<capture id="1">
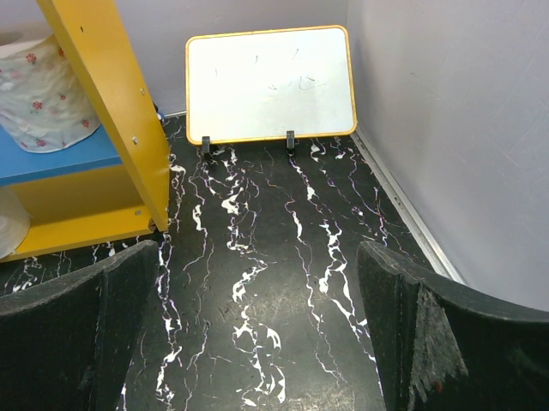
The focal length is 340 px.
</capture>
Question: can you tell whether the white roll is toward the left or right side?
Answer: left

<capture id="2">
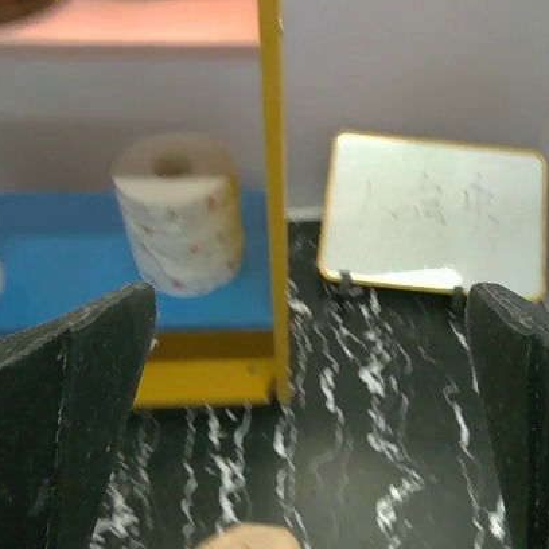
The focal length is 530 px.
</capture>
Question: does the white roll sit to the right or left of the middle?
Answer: left

